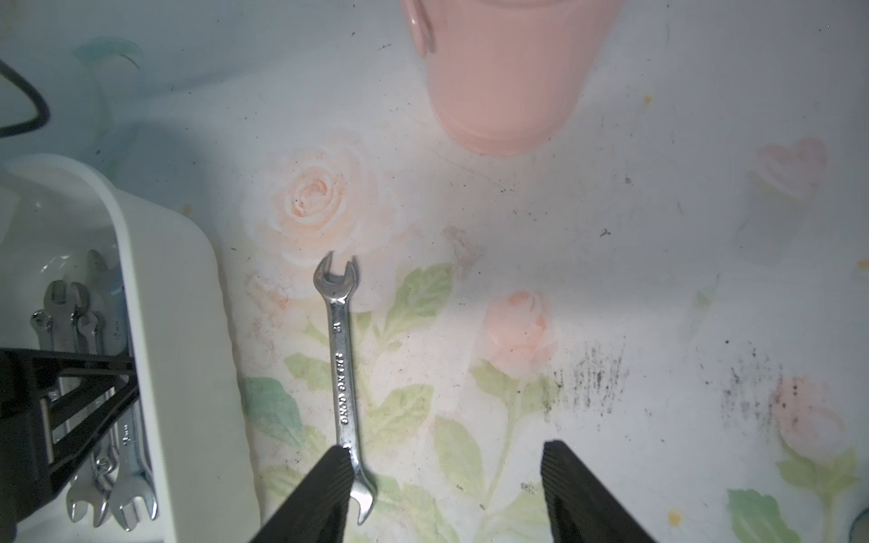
Is the gripper to the left of the wrench seen at [336, 292] in the image? True or false? Answer: False
What forward advance puts the fingertips level with the wrench seen at [336, 292]? Answer: 10.2 centimeters
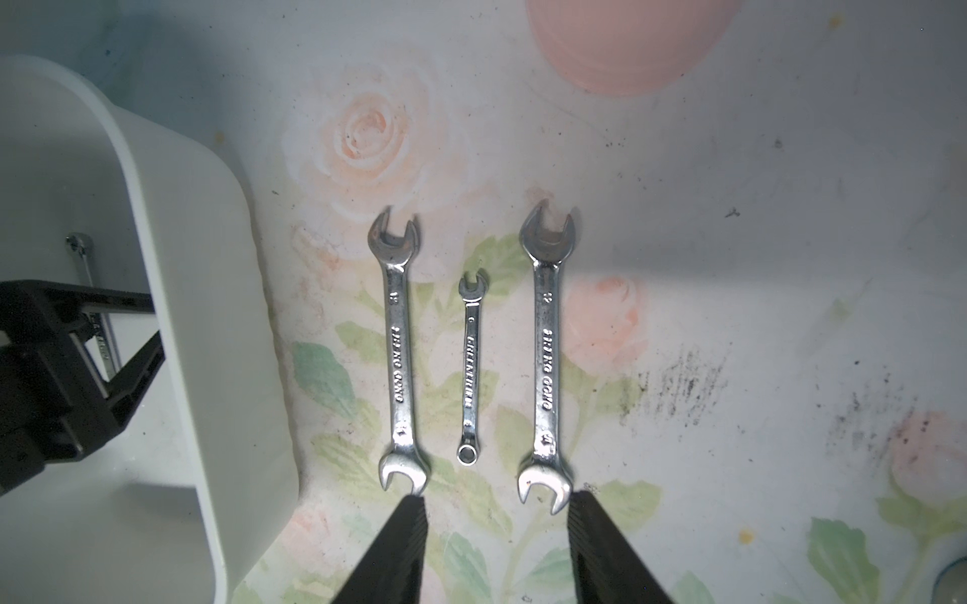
Is the gripper to the left of the mid open-end wrench seen at [468, 451] in the image? True or false? Answer: False
What forward advance puts the fingertips level with the mid open-end wrench seen at [468, 451]? Answer: 7.6 centimeters
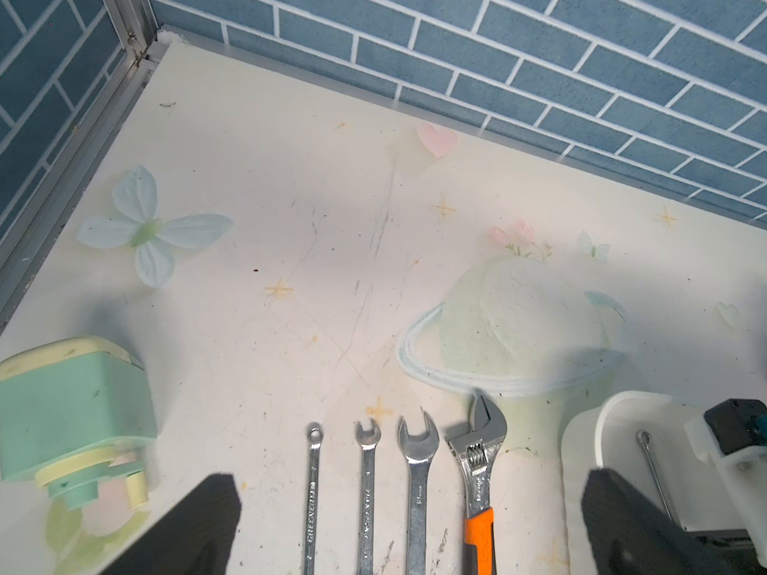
Is the gripper to the left of the small wrench seen at [315, 433] in the image? True or false? Answer: False
What forward advance puts the fingertips level with the small wrench seen at [315, 433]? Answer: 15.2 centimeters
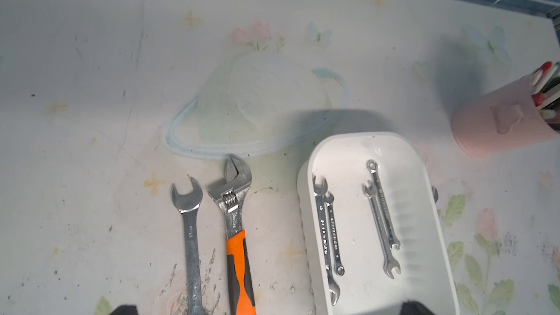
Is the gripper to the left of the largest wrench seen at [229, 194] in the image? True or false? Answer: False
What forward advance puts the fingertips level with the largest wrench seen at [229, 194]? Answer: 21.1 centimeters
